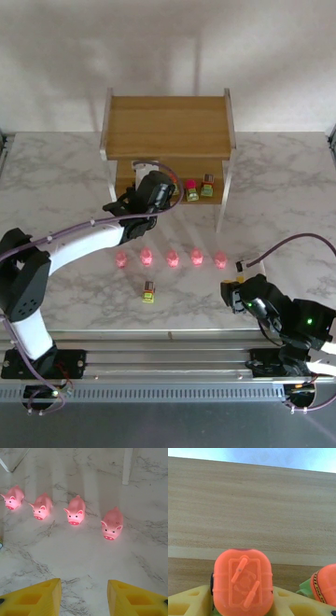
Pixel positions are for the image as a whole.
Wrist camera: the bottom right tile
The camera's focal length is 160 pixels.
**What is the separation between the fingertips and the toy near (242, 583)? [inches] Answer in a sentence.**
The Euclidean distance from the gripper fingertips to the toy near (242, 583) is 1.2 inches.

